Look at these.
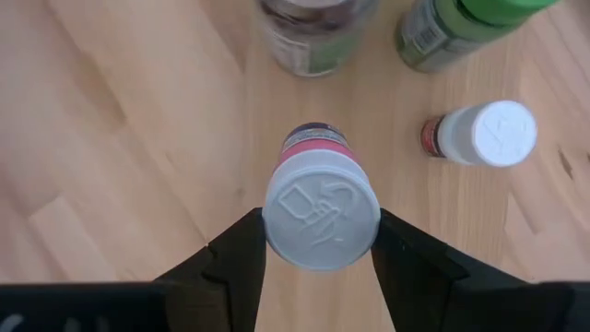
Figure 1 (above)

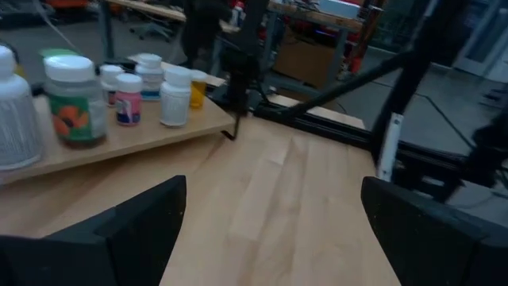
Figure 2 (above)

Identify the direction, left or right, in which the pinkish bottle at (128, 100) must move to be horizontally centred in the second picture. right
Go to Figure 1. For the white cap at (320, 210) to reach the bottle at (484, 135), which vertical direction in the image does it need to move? up
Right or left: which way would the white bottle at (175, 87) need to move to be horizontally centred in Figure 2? right
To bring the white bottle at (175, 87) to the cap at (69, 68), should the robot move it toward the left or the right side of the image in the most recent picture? left
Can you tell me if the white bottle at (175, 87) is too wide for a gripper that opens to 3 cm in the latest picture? yes
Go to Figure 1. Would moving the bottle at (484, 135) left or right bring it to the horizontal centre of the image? left
